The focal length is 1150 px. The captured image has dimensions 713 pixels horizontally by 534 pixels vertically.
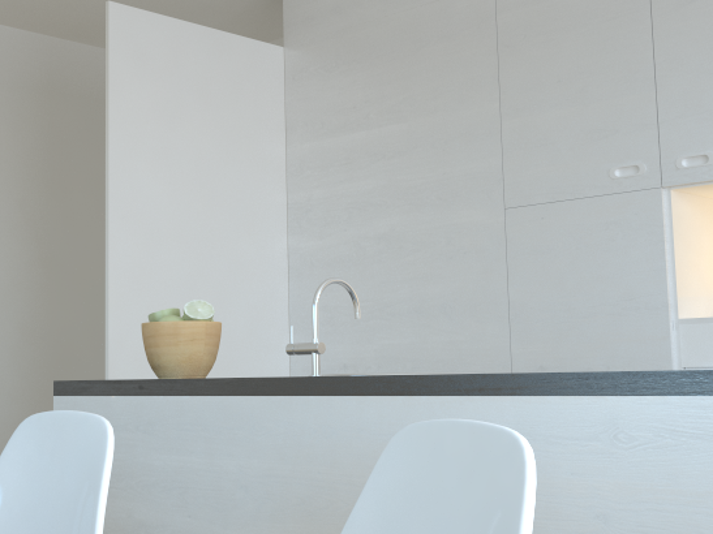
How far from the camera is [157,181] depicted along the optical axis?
4443mm

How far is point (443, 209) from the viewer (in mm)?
4439

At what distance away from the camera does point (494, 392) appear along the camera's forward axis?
2.10 metres

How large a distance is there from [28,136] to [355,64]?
1.82 metres

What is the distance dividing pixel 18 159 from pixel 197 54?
1.38 metres

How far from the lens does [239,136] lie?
15.8 feet

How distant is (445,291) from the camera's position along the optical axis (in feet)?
14.5

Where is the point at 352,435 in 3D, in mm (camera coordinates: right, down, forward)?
(-9, 334, 2306)

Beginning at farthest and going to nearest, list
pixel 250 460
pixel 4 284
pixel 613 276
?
pixel 4 284 → pixel 613 276 → pixel 250 460

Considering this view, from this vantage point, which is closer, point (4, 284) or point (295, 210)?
point (295, 210)

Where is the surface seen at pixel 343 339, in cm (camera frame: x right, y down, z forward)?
(-6, 29, 474)

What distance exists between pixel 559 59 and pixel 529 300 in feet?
2.82

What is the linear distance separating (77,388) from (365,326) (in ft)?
6.23

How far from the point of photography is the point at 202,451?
8.51ft

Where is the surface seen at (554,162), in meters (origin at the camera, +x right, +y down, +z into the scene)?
(0.69, -0.37, 4.14)

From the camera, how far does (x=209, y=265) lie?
4.62 metres

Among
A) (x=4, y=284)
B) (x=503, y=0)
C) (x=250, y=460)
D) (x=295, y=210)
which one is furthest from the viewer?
(x=4, y=284)

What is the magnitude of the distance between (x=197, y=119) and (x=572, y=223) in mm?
1559

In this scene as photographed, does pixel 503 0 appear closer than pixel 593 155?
No

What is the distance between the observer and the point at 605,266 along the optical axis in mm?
3988

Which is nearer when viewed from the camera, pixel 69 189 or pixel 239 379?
pixel 239 379

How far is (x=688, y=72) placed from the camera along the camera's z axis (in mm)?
3832

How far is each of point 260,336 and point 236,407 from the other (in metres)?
2.28
